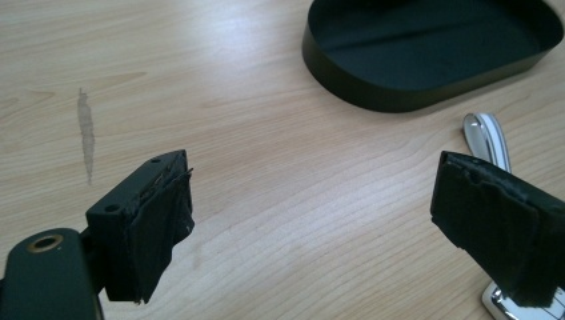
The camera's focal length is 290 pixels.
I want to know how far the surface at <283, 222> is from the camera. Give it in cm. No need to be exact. It's roughly 20 cm from the lens.
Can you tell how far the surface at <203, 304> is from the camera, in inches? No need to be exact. 7 in or so.
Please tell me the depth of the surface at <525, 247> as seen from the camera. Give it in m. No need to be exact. Around 0.07 m.
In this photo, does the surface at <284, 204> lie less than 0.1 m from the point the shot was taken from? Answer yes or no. no
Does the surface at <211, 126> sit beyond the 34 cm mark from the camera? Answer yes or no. no
